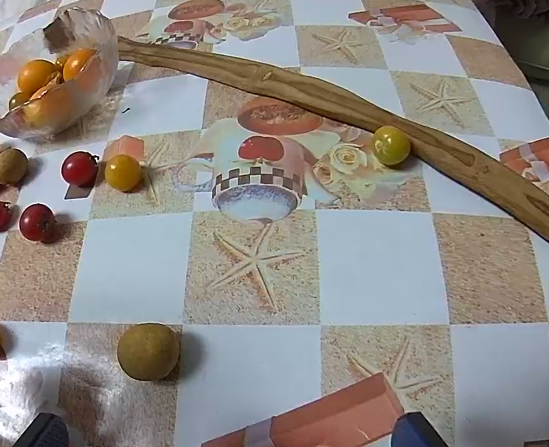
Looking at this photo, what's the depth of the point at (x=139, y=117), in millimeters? 252mm
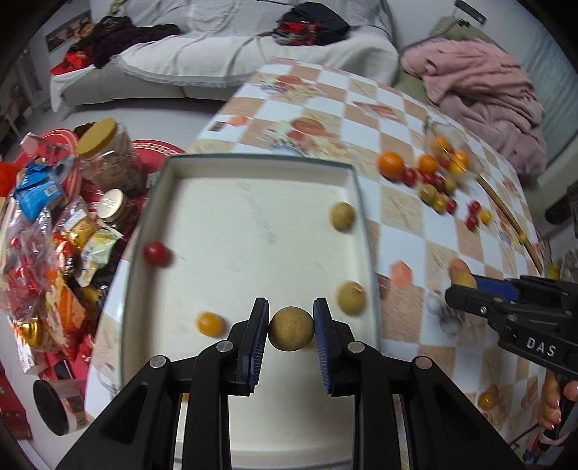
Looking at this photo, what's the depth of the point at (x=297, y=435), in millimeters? 144mm
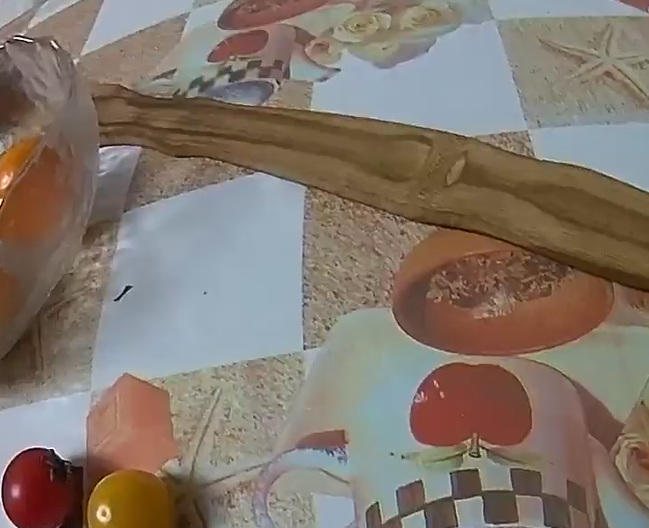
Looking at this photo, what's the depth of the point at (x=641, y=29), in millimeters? 173mm
